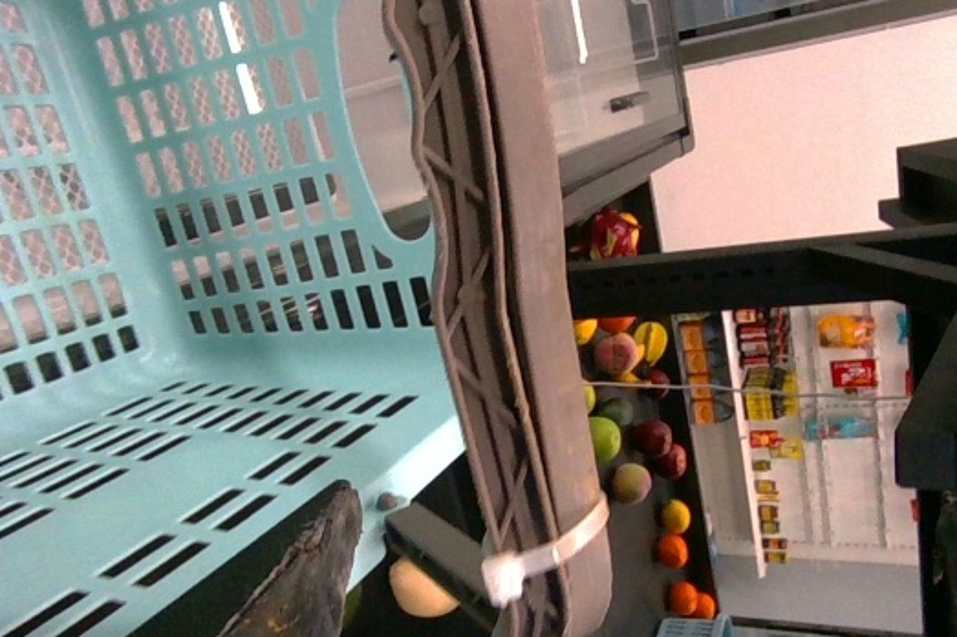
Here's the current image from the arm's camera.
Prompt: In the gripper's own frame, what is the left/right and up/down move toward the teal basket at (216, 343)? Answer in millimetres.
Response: 202 millimetres to the left / 121 millimetres down

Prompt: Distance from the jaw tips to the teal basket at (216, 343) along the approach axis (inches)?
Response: Approximately 10.3 inches

